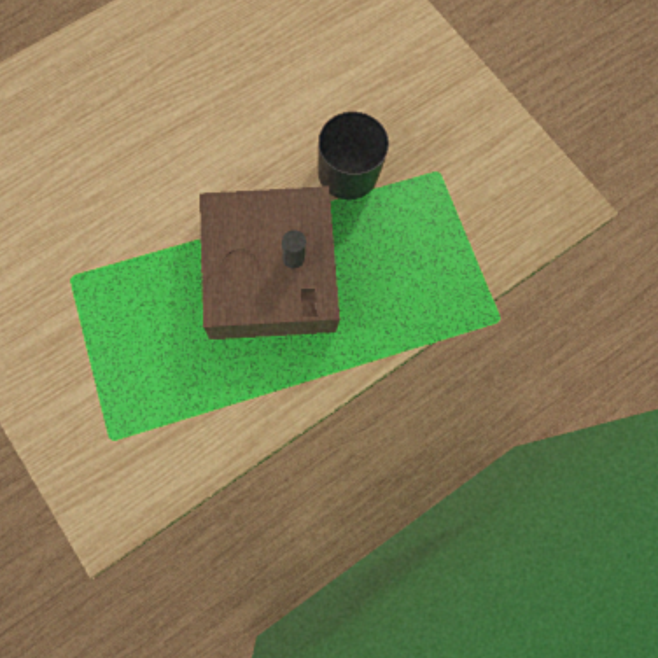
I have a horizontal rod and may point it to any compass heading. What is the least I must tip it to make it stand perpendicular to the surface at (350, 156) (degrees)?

90

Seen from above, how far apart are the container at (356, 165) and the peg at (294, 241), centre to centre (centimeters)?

17.9

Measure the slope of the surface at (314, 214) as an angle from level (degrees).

0

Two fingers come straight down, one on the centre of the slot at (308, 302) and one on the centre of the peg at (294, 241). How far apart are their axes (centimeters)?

6.4

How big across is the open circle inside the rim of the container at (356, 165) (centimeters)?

9.2

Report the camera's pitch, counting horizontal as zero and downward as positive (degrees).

73

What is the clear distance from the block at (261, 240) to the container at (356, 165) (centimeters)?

1.8

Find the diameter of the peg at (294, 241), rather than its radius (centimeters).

2.9

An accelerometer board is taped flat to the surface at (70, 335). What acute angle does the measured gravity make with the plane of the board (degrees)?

90

